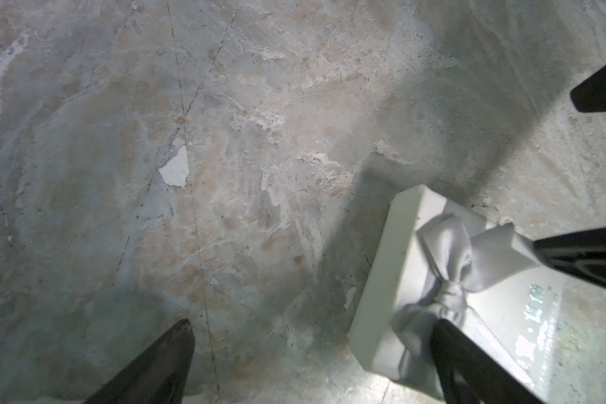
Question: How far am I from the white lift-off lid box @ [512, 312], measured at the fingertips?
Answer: Distance from the claw tips to the white lift-off lid box @ [512, 312] is estimated at 9cm.

